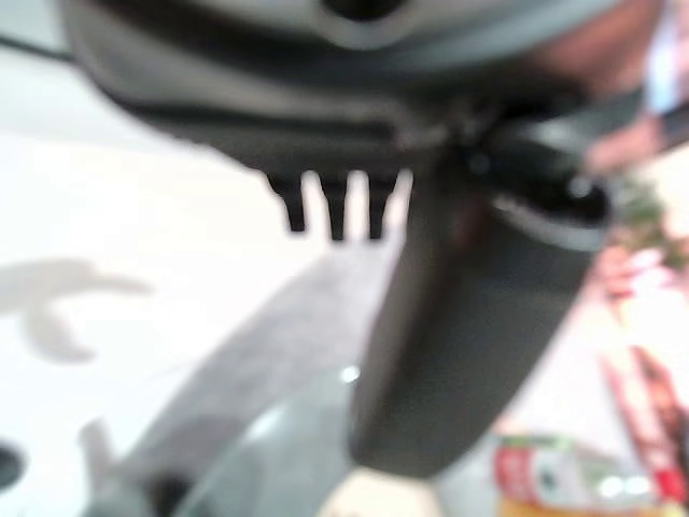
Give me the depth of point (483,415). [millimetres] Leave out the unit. 63
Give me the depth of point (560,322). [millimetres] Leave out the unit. 52
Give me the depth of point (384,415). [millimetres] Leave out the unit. 69
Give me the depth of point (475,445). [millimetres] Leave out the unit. 70
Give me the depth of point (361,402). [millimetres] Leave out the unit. 77
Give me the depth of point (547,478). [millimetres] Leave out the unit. 359
